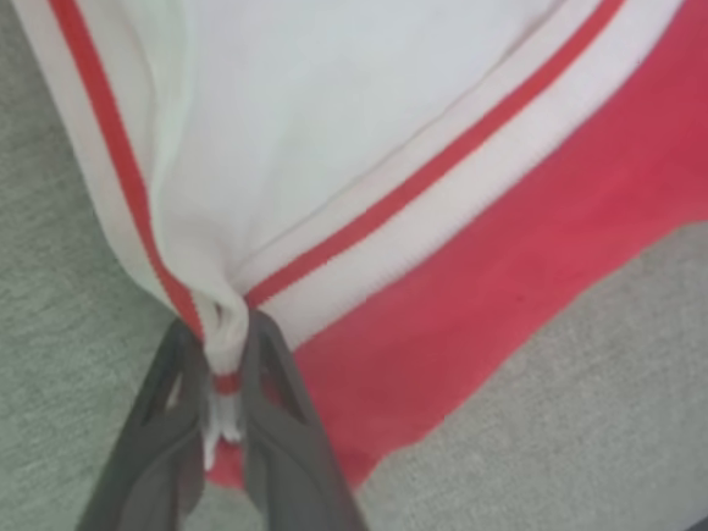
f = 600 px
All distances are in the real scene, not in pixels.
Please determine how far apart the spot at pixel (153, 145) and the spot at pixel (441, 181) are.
5.0 cm
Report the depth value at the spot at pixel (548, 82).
11.1 cm
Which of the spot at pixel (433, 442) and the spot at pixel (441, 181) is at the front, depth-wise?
the spot at pixel (441, 181)
